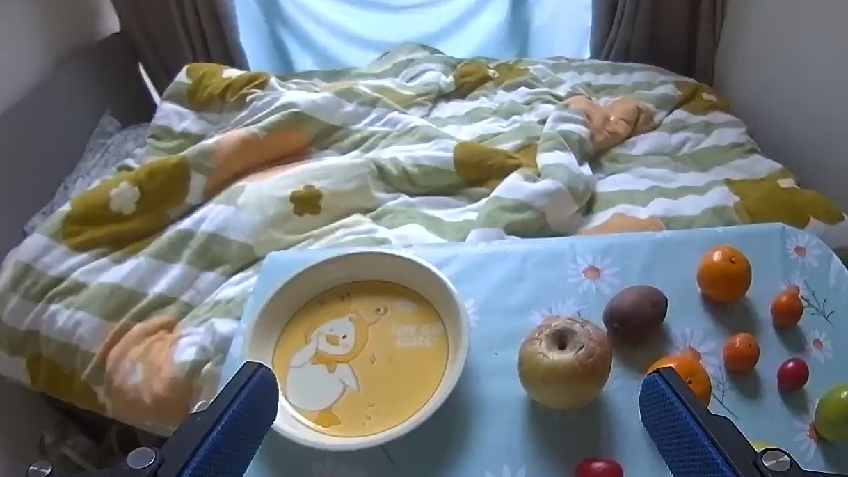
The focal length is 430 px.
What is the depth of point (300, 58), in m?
1.47
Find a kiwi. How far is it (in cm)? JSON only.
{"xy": [636, 310], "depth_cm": 34.4}
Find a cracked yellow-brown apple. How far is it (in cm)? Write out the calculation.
Location: (566, 354)
Endpoints: (517, 363), (611, 363)
Size in the image = 611 - 517 = 94 px
Actual size ≈ 6.9 cm
Depth = focal length · actual size / size in the image = 430 · 6.9 / 94 = 31.6 cm
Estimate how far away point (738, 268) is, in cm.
35.0
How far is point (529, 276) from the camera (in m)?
0.42
